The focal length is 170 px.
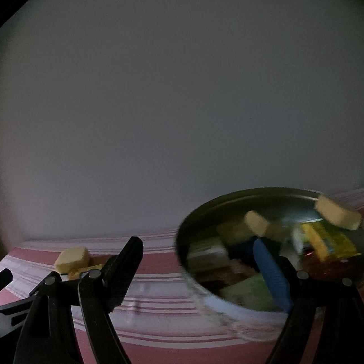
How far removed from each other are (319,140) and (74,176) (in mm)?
614

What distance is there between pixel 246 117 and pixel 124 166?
27.9 centimetres

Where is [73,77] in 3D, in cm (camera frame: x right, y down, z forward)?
(-25.6, -24.4, 28.4)

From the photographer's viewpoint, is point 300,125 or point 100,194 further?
point 100,194

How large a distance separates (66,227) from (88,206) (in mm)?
133

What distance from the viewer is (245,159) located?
34.1 cm

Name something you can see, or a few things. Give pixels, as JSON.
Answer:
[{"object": "green packet", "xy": [249, 291]}, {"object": "round tin", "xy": [252, 305]}, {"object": "yellow wrapper", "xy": [327, 241]}]

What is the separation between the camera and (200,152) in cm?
34.7

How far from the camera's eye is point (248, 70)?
270 millimetres

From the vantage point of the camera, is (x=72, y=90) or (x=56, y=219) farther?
(x=56, y=219)

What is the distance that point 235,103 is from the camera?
0.303 meters

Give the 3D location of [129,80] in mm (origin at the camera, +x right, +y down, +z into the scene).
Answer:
(-110, -205, 295)

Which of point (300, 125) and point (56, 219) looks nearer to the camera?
point (300, 125)

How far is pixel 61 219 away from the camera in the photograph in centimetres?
42.5

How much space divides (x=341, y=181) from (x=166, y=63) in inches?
20.44

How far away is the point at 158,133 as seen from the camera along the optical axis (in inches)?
13.32

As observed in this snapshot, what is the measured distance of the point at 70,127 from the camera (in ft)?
1.112

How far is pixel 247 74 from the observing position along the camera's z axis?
0.898 ft
